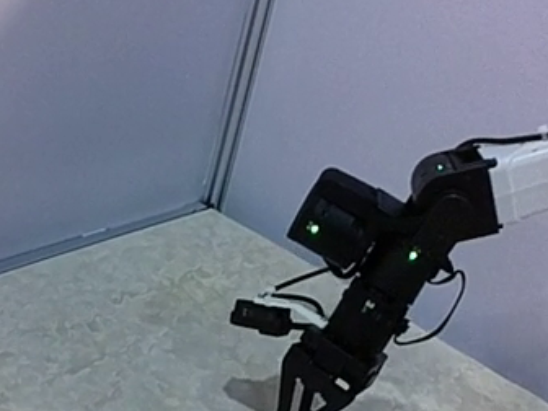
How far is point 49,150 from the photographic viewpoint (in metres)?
0.66

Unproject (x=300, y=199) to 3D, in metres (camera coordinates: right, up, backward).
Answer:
(0.045, 0.010, -0.940)

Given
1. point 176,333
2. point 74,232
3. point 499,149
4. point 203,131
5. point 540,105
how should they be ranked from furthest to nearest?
point 203,131 → point 74,232 → point 540,105 → point 176,333 → point 499,149

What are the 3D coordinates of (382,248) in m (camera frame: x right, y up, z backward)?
(0.088, -0.034, -0.444)

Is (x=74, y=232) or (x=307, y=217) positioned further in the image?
(x=74, y=232)

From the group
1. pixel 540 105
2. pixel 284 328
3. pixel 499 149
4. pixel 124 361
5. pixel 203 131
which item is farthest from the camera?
pixel 203 131

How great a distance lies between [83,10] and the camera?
61.3 cm

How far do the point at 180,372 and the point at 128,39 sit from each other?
429mm

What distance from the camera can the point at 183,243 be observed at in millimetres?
815

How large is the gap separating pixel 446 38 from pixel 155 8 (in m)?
0.41

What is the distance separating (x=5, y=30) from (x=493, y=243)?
0.70 metres

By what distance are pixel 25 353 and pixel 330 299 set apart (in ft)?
1.42

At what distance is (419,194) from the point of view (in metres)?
0.42

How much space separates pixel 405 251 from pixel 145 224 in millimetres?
507

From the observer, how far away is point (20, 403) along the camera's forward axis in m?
0.45

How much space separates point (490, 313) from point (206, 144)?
0.54 meters

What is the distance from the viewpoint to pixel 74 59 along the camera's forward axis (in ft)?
2.08

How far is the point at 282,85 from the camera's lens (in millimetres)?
915

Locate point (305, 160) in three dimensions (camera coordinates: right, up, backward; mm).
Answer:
(53, 74, -916)

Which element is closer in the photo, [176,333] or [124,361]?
[124,361]

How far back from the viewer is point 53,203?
698 millimetres

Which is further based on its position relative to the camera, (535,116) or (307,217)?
(535,116)

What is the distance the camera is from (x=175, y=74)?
80.3cm
